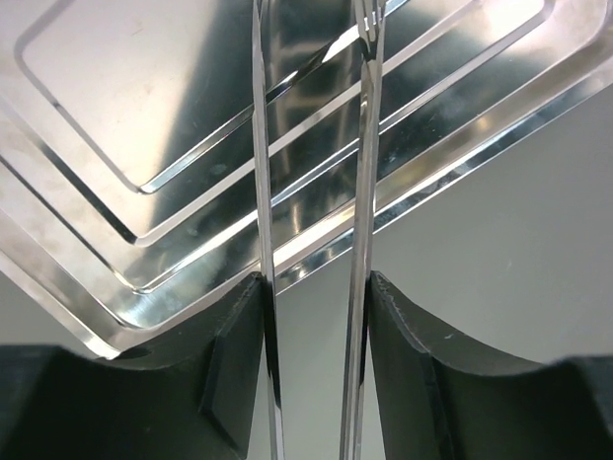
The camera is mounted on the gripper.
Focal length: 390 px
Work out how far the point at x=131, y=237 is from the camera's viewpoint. 21.7 cm, roughly.
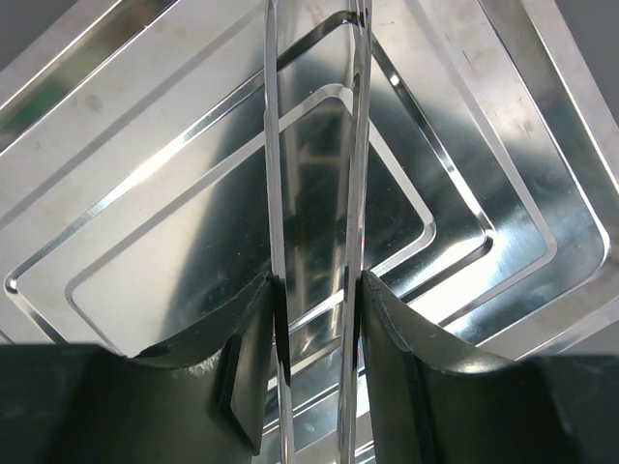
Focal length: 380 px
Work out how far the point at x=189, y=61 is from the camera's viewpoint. 16.5 cm, roughly.
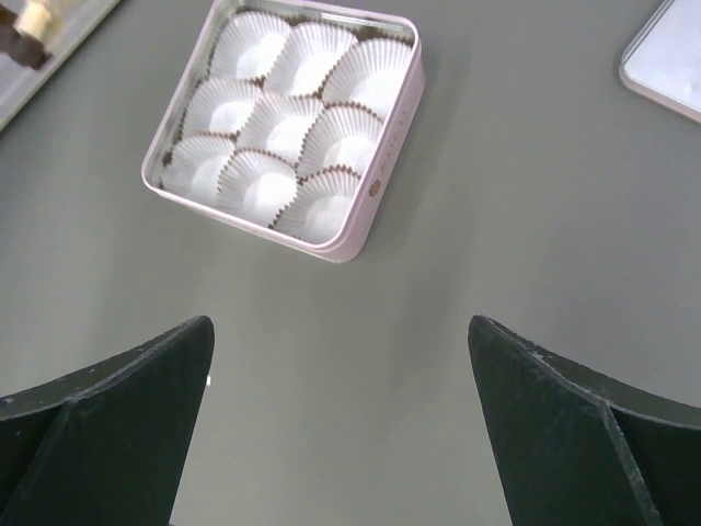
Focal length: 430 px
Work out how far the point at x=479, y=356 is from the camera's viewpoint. 13.8 cm, roughly.
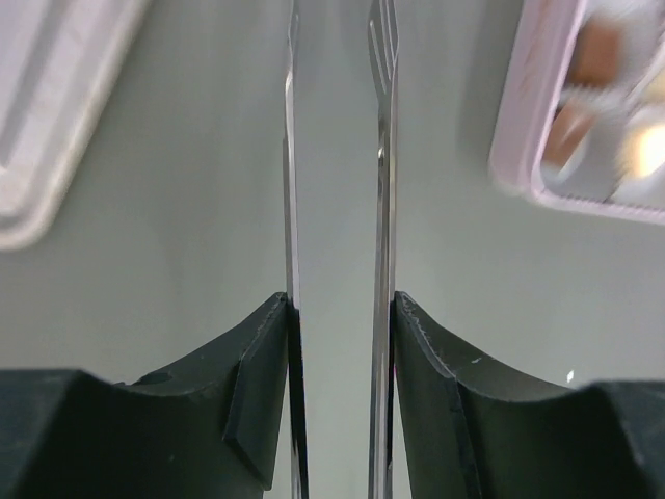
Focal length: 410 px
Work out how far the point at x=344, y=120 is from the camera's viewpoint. 24.5 cm, roughly.
